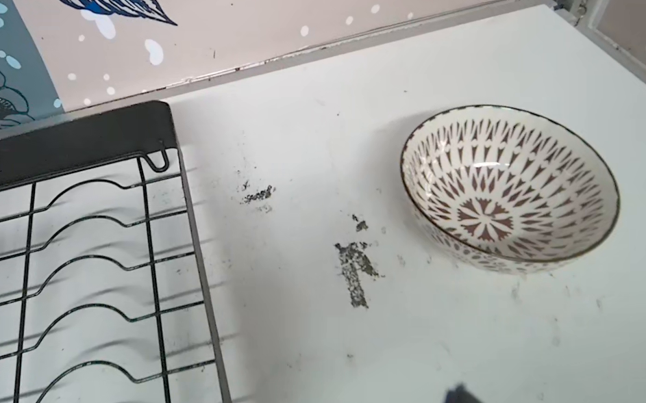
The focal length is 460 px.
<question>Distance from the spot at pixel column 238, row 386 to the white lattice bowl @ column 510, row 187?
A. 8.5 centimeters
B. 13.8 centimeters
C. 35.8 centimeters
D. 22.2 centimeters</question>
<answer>D</answer>
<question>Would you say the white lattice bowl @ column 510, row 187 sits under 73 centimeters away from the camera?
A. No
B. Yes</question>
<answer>B</answer>
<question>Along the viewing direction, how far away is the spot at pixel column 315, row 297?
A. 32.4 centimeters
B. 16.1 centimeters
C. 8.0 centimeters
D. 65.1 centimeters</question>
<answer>A</answer>
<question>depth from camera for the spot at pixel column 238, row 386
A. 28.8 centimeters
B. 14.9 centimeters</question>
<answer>A</answer>
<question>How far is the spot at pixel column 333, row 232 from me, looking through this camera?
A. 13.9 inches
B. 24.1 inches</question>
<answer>A</answer>
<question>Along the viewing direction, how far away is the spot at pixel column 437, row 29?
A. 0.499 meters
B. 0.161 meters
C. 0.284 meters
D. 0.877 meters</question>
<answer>A</answer>
